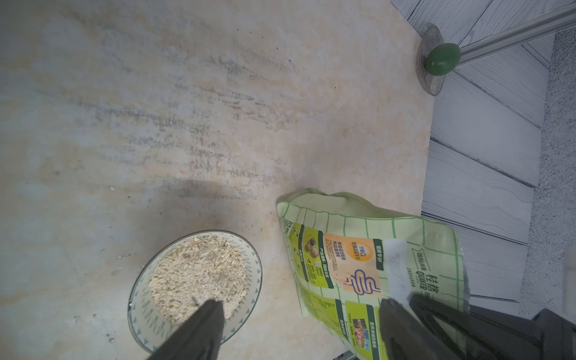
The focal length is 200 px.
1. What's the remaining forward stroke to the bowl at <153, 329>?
Roughly 1.8 inches
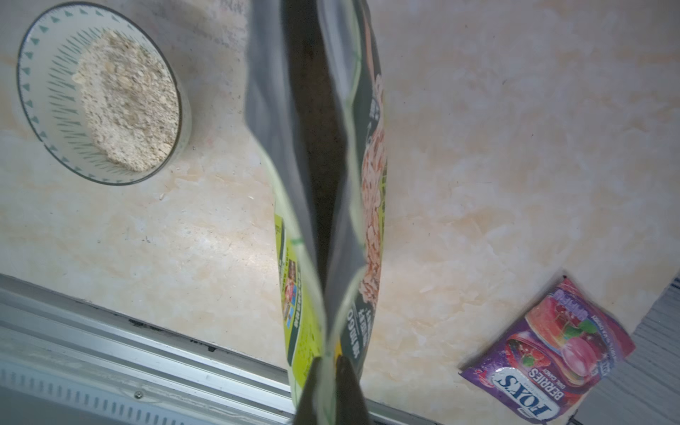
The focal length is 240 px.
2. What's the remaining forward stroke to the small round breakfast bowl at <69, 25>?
Roughly 5.8 inches
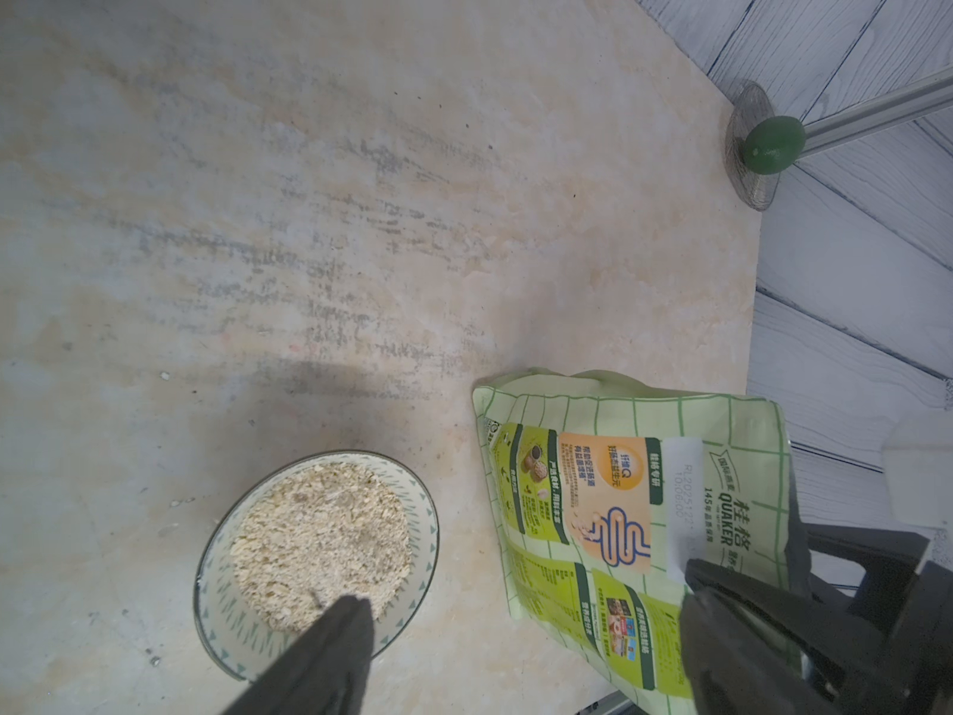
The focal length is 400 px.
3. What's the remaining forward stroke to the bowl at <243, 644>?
Roughly 2.3 inches
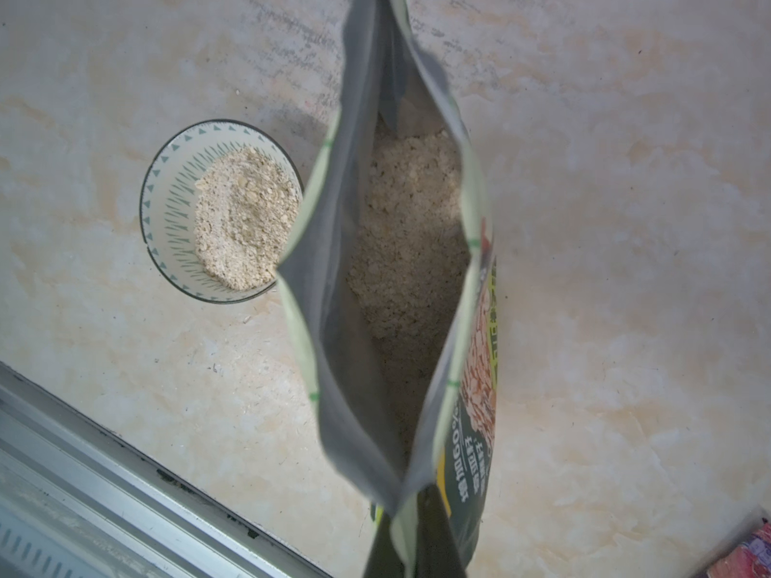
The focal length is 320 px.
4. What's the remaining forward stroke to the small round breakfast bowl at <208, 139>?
Roughly 7.3 inches
